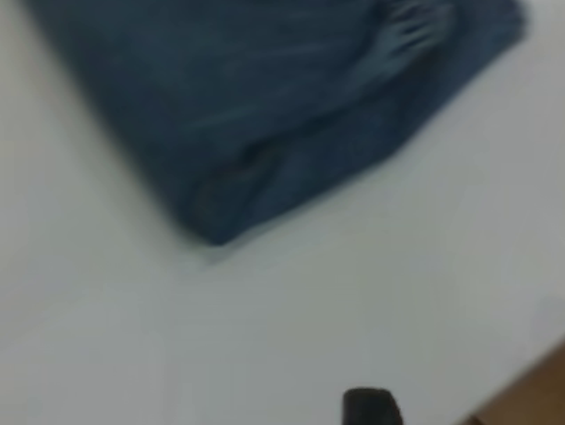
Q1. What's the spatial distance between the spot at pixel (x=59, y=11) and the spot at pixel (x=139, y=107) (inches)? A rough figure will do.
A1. 3

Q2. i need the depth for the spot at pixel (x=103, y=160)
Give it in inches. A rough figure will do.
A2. 20

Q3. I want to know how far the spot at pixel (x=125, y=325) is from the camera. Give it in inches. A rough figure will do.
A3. 19

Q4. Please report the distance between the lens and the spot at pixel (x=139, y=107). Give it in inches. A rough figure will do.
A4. 20

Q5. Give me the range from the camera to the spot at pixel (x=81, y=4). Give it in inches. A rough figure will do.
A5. 21

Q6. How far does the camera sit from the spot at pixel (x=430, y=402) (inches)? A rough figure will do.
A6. 19

